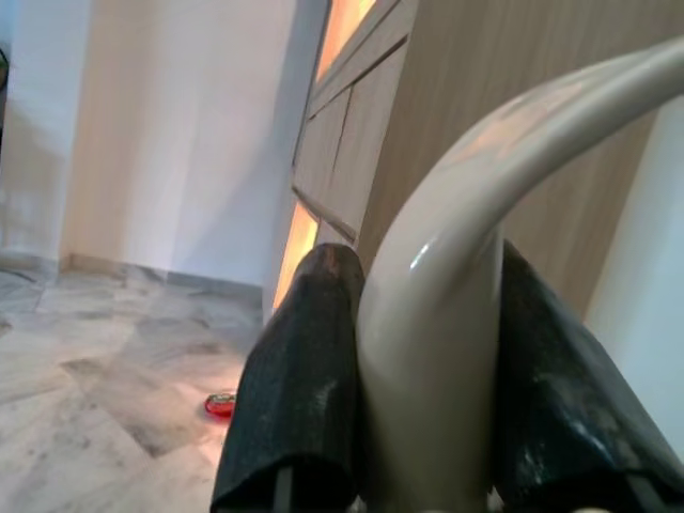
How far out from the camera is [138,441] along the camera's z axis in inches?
48.56

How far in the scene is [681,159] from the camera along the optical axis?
738 mm

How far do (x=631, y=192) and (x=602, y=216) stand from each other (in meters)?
0.082

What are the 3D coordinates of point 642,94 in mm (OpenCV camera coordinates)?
(58, -30, 82)

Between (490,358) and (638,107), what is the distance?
0.201ft

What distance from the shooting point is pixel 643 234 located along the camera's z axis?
29.65 inches

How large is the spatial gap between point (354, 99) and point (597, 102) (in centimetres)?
96.0

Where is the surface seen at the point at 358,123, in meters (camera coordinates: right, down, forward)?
(0.036, -0.256, 0.876)

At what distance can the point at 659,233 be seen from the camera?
0.739m

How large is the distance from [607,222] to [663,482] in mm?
815

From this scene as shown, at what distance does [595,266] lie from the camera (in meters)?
0.772

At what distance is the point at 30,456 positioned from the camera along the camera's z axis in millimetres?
1100

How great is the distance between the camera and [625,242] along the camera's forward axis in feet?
2.542

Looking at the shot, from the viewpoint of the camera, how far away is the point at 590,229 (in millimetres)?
759

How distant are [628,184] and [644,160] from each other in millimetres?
50

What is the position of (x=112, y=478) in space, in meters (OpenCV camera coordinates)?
(-0.575, 0.576, 1.089)

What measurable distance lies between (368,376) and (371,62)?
933 millimetres

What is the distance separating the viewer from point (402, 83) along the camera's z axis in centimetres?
62.4
